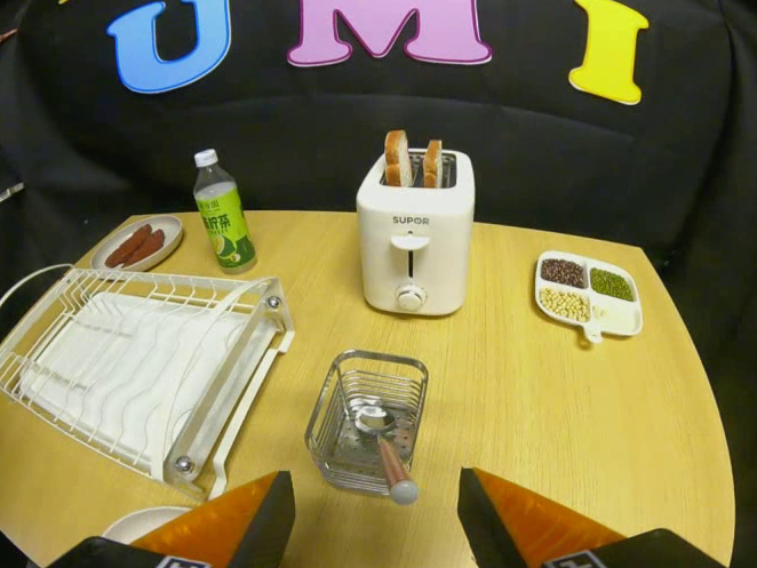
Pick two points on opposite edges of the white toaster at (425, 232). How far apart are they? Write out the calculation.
True size ≈ 11.2 cm
Opposite edges: (359, 232), (471, 232)
Apparent size = 471 - 359 = 112 px
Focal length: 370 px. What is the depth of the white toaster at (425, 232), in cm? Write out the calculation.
Distance from the camera = focal length * true size / apparent size = 370 * 11.2 / 112 = 37.0 cm
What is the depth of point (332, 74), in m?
0.489
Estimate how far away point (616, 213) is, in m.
0.643
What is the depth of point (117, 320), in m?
0.442
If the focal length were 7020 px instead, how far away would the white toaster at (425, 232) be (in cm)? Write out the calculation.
Distance from the camera = focal length * true size / apparent size = 7020 * 11.2 / 112 = 702.0 cm
